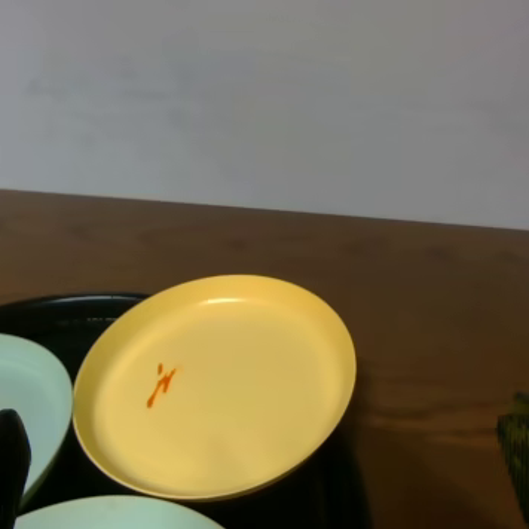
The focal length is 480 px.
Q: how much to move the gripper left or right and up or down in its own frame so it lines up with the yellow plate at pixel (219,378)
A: The in-plane displacement from the gripper axis to the yellow plate at pixel (219,378) amounts to 2.4 cm left and 13.7 cm down.
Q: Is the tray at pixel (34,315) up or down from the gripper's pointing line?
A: In the gripper frame, the vertical direction toward the tray at pixel (34,315) is down.
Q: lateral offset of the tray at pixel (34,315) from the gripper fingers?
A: 18.0 cm left to line up with the tray at pixel (34,315).
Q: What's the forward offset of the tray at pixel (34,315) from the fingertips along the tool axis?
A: 27.0 cm.
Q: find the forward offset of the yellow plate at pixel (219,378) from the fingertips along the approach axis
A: Roughly 19.8 cm ahead of the tips.
